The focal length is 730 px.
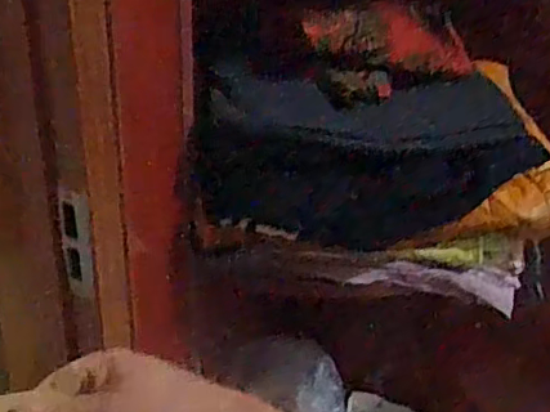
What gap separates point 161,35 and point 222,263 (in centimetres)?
29.3

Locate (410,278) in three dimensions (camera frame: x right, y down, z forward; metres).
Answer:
(0.172, 0.093, 0.938)

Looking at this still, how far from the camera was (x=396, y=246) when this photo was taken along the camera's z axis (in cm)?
93.7

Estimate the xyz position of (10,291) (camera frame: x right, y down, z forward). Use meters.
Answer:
(-0.299, 0.097, 0.814)

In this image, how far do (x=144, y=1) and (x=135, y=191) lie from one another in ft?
0.71

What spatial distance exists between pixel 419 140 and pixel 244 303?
297 mm

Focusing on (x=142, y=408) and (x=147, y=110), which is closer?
(x=142, y=408)

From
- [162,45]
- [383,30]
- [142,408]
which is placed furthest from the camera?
[383,30]

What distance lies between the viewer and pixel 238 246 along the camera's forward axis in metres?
0.91

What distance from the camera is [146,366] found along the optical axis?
0.39 metres

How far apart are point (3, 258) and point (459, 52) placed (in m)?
0.59

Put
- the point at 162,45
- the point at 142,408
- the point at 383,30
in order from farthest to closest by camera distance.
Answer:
1. the point at 383,30
2. the point at 162,45
3. the point at 142,408

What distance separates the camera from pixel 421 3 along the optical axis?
86.4 cm

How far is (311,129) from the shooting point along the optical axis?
92.8cm

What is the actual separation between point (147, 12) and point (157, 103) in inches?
4.07

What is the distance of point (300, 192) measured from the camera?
0.94 meters

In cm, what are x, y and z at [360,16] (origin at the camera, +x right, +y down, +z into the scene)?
(10.2, -22.7, 87.9)

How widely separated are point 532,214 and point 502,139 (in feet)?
0.34

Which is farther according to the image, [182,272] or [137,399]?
[182,272]

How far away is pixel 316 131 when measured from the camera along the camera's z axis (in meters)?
0.93

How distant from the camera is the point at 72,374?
396 millimetres

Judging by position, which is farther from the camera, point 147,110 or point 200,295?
point 200,295

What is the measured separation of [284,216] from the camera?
0.94 meters
